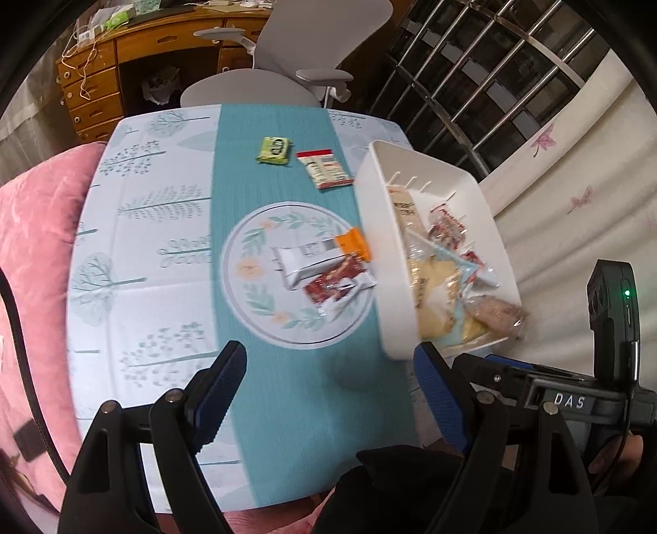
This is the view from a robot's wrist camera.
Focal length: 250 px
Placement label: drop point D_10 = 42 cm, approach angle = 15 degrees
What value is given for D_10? 42 cm
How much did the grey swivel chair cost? Can't tell from the photo
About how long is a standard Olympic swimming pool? An Olympic swimming pool is 50 metres long.
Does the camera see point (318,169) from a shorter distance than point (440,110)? yes
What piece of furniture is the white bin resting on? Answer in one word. Table
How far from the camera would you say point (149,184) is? approx. 29.5 centimetres
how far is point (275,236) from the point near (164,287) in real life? approx. 16.1 centimetres
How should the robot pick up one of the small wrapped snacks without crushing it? Grip it gently by the edges
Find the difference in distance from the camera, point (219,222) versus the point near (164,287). approx. 5.2 centimetres
